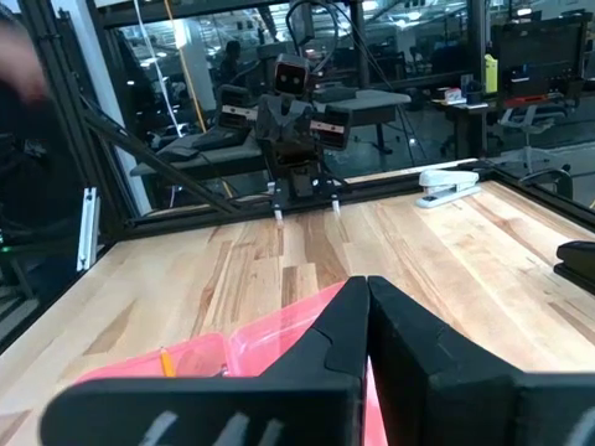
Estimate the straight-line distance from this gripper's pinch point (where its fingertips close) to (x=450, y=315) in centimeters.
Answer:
31.9

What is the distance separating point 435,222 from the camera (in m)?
0.607

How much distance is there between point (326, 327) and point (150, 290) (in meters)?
0.528

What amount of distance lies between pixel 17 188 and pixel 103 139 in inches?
9.19

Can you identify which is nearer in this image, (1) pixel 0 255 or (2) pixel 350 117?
(2) pixel 350 117

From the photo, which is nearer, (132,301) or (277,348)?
(277,348)

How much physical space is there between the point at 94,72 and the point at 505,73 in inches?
118.63

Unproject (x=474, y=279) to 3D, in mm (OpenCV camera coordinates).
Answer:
(201, 64, 440)

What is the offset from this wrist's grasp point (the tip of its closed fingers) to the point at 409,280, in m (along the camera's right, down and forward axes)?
(0.113, 0.050, 0.357)

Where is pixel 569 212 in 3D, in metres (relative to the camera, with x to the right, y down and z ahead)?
(0.392, -0.015, 0.542)

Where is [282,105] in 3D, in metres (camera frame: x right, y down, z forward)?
(-0.020, -0.160, 0.552)

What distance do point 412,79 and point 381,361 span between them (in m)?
3.768

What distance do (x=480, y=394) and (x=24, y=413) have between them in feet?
1.461

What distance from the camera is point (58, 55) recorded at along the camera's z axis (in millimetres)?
668

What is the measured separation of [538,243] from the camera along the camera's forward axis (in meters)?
0.492

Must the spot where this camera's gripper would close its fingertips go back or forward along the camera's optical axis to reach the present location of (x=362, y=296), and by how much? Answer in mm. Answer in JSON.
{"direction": "back", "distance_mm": 19}

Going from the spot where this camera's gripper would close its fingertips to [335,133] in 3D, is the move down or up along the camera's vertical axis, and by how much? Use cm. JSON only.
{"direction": "up", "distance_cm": 15.1}

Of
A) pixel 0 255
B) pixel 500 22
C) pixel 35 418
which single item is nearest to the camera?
pixel 35 418

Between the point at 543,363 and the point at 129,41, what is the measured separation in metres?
3.997

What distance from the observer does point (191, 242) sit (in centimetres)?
71.2

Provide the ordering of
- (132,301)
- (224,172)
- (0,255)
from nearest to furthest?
(132,301), (0,255), (224,172)

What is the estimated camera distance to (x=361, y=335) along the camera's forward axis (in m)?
0.069

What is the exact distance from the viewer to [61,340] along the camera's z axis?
477mm

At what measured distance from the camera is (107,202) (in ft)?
2.478

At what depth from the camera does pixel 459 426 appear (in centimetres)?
4.6

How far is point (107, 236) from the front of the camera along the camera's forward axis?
77.9 centimetres
